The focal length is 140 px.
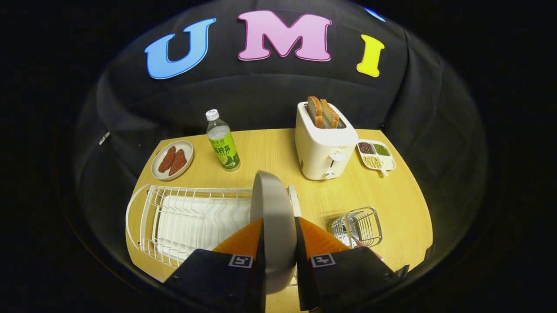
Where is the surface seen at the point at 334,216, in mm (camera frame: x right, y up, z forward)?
(131, -154, 316)

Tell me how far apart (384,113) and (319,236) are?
3.010 ft

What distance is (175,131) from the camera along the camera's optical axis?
53.1 centimetres

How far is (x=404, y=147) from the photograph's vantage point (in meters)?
0.654

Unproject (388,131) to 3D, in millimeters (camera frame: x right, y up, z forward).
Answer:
(723, 238, 750)

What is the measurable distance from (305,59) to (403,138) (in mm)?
772

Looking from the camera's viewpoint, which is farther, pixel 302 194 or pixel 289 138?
pixel 289 138

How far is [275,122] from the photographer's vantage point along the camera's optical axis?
0.606 metres

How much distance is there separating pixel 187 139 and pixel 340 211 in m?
0.637

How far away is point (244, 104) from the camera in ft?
1.665

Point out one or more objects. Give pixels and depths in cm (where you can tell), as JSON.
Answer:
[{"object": "round dish", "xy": [172, 160], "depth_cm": 39.2}, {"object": "small wire basket", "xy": [359, 226]}, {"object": "spoon", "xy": [376, 255]}, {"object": "white toaster", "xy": [325, 148], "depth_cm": 28.4}, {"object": "grey plate", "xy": [273, 217]}, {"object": "white wire dish rack", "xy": [182, 217]}]

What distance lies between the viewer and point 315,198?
353mm

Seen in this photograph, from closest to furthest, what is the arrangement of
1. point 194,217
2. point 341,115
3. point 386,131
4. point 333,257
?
point 333,257
point 194,217
point 341,115
point 386,131

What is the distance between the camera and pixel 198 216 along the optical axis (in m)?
0.282

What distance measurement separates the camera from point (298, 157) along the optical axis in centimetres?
43.2

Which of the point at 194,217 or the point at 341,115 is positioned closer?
the point at 194,217

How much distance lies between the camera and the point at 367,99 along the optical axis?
0.564 metres

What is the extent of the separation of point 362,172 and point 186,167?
0.566 meters
